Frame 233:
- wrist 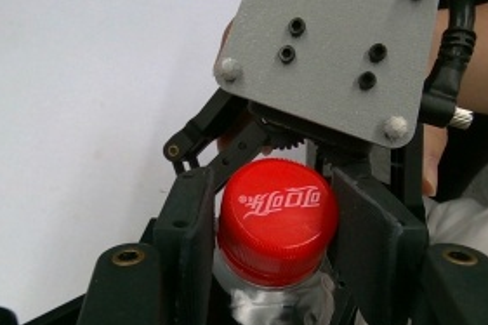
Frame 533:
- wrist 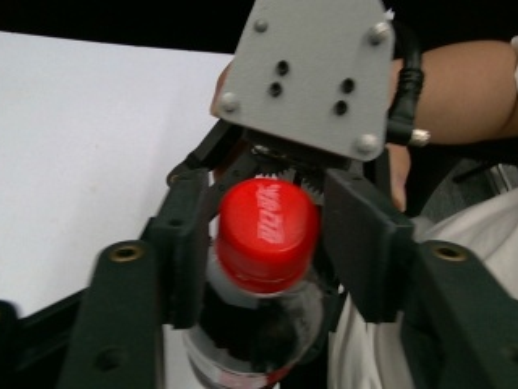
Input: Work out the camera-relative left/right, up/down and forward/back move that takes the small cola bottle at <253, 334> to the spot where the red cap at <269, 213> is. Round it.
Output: 0 centimeters to the right / 4 centimeters up / 2 centimeters back
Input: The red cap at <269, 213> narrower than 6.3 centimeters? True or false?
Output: true
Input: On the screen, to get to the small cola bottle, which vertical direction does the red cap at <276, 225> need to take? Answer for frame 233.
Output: down
